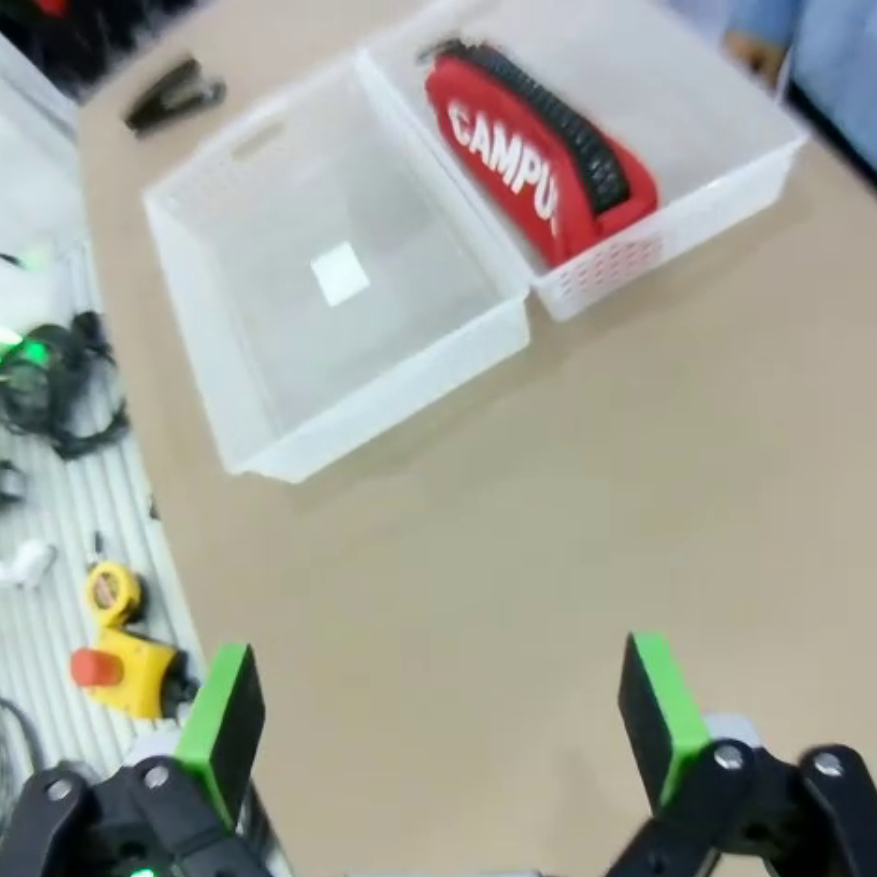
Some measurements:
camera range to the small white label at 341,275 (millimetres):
511
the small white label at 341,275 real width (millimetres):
35
